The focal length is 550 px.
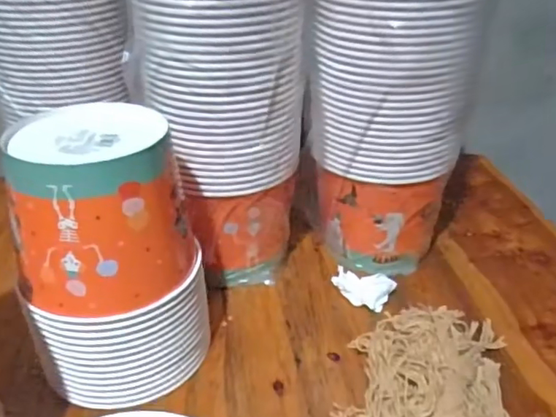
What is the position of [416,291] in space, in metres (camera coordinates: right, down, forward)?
(0.162, 0.098, 0.646)

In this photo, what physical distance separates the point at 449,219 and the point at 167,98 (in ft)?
1.402

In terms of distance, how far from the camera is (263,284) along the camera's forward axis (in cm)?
64.9

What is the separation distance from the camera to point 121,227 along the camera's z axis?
427mm

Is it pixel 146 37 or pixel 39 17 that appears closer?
pixel 146 37

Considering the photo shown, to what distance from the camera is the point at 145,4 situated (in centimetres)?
49.4

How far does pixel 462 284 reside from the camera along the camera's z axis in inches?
25.31

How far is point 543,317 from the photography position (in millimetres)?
594

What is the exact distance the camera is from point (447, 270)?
0.669 m

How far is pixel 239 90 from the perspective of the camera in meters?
0.525

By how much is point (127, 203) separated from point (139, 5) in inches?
7.63

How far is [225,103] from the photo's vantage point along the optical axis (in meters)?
0.531

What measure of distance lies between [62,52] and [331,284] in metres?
0.404

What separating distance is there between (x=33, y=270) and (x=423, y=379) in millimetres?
338

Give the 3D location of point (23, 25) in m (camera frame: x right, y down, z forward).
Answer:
(-0.274, -0.197, 0.594)

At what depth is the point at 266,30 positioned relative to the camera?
1.645 ft

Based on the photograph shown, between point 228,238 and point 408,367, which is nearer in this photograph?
point 408,367

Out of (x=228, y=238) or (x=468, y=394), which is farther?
(x=228, y=238)

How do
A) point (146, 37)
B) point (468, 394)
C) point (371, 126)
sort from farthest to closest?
point (371, 126), point (146, 37), point (468, 394)

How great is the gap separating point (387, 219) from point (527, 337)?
7.41 inches

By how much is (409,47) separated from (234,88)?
167 millimetres

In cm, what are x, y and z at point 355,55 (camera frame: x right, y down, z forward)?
(7.5, -14.8, 53.4)

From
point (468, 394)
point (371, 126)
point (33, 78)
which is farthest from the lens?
point (33, 78)
